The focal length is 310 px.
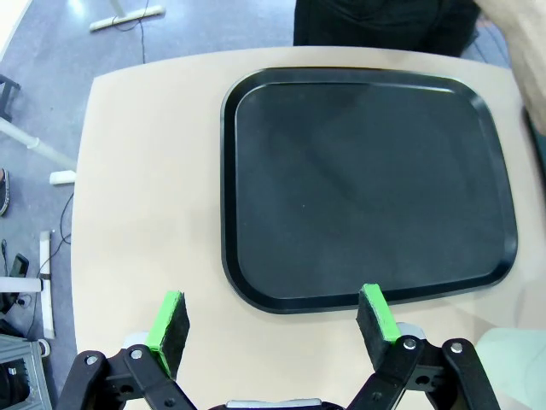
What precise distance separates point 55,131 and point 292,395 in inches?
66.30

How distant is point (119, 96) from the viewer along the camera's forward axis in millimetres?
347

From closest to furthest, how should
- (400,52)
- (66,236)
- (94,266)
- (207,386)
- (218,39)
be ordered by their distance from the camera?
(207,386)
(94,266)
(400,52)
(66,236)
(218,39)

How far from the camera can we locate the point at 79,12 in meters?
1.512

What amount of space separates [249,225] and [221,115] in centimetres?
12.2

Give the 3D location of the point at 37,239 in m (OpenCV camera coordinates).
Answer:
(-1.145, 0.137, 1.196)

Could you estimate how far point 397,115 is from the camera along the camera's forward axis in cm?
33.2

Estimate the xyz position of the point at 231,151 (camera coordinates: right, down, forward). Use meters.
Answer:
(-0.043, -0.064, 0.323)

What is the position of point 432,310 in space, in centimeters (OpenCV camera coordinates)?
(17.5, 10.7, 29.2)

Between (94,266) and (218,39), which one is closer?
(94,266)

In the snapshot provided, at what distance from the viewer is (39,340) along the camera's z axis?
41.24 inches

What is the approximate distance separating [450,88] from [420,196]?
0.545ft

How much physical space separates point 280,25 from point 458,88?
4.384 ft

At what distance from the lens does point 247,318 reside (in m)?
0.295

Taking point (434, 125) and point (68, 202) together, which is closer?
point (434, 125)

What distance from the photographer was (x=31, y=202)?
123.8 cm

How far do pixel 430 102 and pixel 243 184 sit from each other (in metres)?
0.255

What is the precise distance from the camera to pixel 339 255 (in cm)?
30.2

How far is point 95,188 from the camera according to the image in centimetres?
32.3

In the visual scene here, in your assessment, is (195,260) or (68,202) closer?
(195,260)

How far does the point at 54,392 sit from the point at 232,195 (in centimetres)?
154.1

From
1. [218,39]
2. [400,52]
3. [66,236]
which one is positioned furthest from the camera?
[218,39]

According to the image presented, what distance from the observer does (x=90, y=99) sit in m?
0.348
